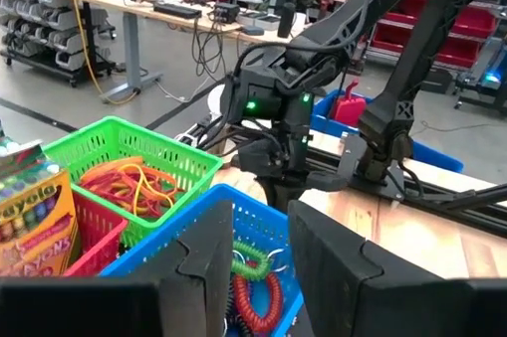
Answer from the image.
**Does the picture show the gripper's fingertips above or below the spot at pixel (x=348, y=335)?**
above

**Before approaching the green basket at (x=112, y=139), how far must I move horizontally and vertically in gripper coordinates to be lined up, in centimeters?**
15.0 centimeters left; 4.8 centimeters down

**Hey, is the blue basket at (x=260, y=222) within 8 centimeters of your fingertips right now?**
nope

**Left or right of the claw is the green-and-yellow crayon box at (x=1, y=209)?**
left

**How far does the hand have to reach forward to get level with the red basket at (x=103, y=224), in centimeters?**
13.0 centimeters

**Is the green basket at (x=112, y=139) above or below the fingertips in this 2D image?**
above

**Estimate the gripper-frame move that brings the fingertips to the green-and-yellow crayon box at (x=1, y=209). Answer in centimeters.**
15.0 centimeters left; 3.8 centimeters down; 7.4 centimeters forward

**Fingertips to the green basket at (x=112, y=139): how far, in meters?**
0.304 meters

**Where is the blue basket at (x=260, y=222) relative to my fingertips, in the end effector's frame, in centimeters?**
1.3 centimeters right; 9.0 centimeters down; 14.9 centimeters forward

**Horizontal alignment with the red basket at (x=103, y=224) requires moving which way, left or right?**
left

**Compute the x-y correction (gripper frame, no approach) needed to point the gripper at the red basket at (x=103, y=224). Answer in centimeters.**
11.5 centimeters left; 8.1 centimeters down

